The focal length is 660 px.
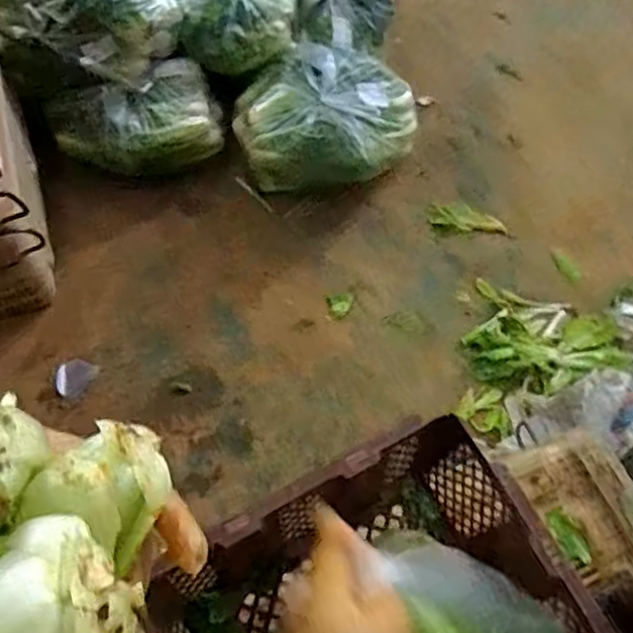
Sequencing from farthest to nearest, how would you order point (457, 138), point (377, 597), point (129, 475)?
point (457, 138) > point (377, 597) > point (129, 475)

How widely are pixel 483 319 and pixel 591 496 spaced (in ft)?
1.970

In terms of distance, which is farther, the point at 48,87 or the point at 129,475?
the point at 48,87

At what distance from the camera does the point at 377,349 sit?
1429mm

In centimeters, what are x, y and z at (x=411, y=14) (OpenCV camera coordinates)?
(25.3, -80.4, 173.7)

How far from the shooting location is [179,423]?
49.98 inches

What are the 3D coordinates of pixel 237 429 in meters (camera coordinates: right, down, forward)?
(-0.151, 0.216, 1.286)

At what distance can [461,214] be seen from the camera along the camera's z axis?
148.3cm

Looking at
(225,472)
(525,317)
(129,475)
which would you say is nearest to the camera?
(129,475)

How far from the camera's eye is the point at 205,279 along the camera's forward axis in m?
1.403

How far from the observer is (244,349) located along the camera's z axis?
1.358m

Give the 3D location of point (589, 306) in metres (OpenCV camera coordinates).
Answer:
(0.575, -0.022, 1.405)

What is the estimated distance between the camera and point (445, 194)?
1.509 metres

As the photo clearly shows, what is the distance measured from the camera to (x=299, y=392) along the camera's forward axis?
1.485 m

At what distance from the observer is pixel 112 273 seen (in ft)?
4.609

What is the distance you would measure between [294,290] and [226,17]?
0.602 meters

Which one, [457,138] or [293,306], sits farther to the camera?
[457,138]

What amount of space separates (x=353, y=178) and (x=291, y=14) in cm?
41.0

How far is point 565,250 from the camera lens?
1475mm

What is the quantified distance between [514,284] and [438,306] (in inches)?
6.72

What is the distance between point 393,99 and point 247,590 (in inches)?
42.01

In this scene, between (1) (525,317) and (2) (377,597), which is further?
(1) (525,317)

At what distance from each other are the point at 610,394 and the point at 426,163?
27.48 inches
